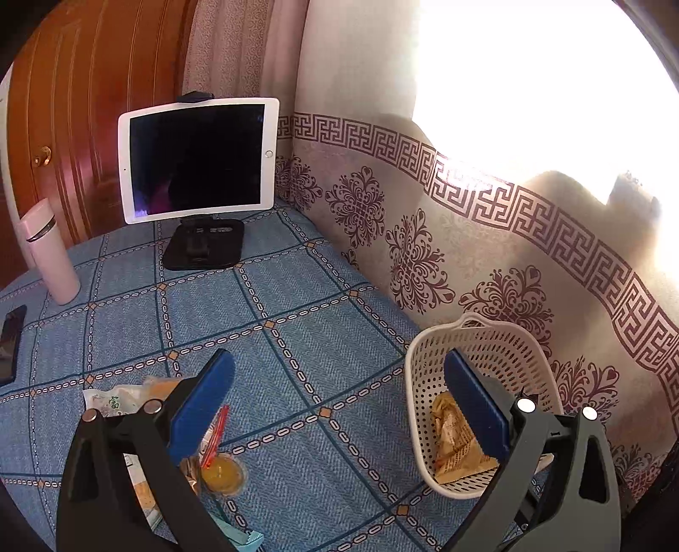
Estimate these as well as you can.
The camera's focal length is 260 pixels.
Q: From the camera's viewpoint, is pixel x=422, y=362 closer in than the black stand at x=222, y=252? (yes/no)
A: Yes.
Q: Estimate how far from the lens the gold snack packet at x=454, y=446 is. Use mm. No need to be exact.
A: 180 millimeters.
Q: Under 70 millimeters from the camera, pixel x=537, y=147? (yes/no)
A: No.
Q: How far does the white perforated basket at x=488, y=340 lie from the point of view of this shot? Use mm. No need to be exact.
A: 247 millimeters.
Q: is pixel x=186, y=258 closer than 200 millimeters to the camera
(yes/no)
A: No.
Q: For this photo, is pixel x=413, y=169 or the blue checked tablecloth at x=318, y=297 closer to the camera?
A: Pixel x=413, y=169.
